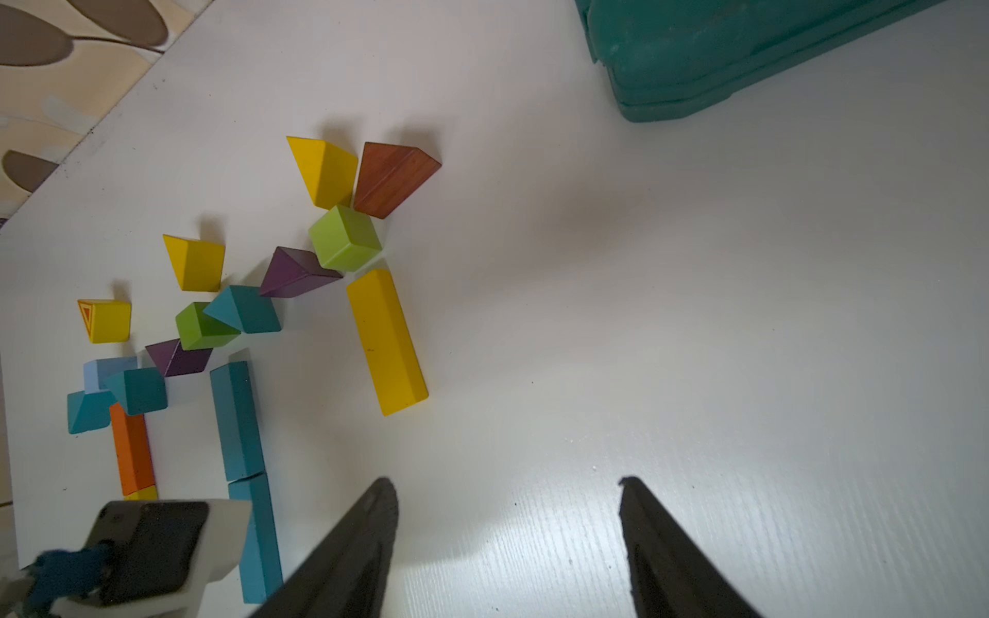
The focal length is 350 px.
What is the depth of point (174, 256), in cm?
30.3
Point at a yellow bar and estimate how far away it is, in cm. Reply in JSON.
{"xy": [396, 374], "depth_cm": 23.1}
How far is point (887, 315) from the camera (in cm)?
15.4
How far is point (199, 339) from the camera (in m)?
0.29
